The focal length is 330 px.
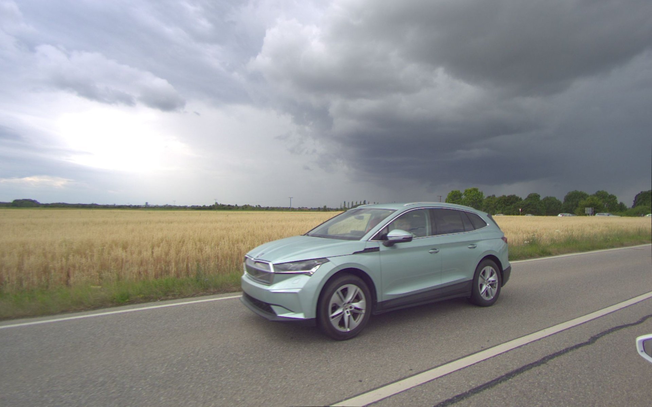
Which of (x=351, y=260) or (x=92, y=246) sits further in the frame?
(x=92, y=246)

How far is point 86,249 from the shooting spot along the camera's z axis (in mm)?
7260

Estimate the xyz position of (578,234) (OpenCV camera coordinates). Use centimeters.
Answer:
(1275, 139, 1704)

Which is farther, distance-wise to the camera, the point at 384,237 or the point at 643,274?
the point at 643,274

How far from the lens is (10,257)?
5.97 meters

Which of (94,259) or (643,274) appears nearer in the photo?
(94,259)

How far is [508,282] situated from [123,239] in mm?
8327

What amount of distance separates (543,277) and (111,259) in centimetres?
942

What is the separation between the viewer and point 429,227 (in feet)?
16.0

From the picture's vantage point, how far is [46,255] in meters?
6.70

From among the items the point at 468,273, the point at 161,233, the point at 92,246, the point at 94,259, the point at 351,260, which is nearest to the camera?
the point at 351,260

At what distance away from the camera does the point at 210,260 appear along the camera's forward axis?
26.3 feet

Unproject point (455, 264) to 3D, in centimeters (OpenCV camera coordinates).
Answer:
(186, 81, 488)

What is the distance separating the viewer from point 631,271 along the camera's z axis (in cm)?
832

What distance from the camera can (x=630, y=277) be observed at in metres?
7.42

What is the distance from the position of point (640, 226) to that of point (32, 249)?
30.7 m

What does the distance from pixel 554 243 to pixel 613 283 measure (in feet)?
24.8

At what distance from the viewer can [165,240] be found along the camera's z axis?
8384 mm

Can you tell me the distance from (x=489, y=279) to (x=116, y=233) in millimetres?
8867

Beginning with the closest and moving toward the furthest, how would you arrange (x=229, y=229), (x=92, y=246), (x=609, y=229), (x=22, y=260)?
(x=22, y=260) → (x=92, y=246) → (x=229, y=229) → (x=609, y=229)

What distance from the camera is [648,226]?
22.6 metres

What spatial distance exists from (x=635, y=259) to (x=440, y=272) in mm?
9748

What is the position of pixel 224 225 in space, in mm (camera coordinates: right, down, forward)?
(-3486, 619, 11266)
